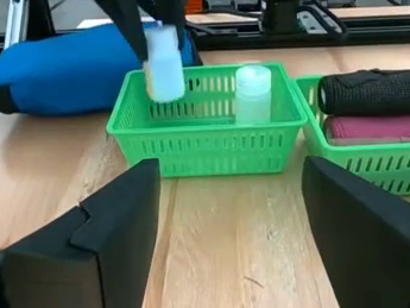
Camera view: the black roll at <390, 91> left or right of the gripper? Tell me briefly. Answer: Confirmed: right.
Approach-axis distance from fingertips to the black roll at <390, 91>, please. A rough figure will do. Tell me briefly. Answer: Still 8 inches.
